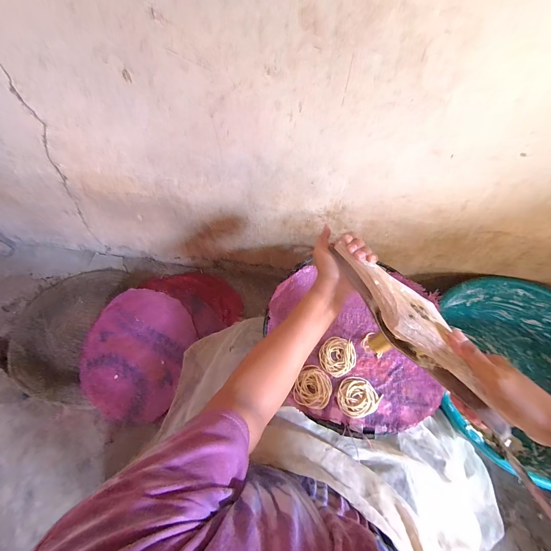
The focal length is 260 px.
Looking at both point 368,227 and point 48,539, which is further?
point 368,227

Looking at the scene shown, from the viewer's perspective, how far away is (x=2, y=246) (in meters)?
0.940

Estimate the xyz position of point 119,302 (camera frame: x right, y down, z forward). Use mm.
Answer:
(-495, 87, 815)

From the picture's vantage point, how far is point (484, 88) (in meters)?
0.336

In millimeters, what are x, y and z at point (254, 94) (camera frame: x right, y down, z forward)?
(-31, -275, 390)

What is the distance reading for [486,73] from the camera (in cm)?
32.2

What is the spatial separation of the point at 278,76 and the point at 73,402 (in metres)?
0.910

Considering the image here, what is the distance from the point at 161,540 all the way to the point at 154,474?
4.9 cm

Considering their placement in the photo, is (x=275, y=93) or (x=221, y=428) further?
(x=275, y=93)

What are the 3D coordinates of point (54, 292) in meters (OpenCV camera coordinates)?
(-0.811, 0.064, 0.941)

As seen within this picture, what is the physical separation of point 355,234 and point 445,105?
0.301 m

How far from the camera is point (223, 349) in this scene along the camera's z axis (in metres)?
0.667

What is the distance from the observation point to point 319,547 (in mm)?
244

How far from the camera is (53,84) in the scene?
429 millimetres

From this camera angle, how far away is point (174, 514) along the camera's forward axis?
0.599ft

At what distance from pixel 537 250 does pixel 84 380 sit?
47.24 inches

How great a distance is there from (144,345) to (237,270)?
356 millimetres

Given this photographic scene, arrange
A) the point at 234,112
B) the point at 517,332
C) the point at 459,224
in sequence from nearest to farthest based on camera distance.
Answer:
the point at 234,112
the point at 459,224
the point at 517,332

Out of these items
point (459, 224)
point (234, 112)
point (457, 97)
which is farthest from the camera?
point (459, 224)

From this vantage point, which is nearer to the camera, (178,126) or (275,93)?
(275,93)

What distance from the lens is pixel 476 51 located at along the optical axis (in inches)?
12.05

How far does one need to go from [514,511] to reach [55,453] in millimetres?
1140

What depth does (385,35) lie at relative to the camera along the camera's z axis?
30.8 cm
